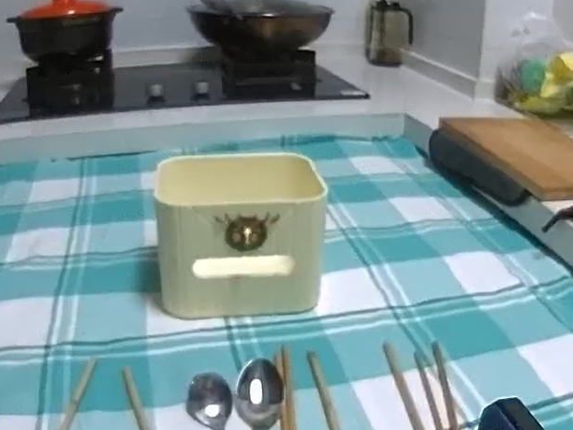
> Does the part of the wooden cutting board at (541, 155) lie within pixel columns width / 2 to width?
yes
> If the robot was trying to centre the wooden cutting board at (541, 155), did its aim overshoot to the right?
no
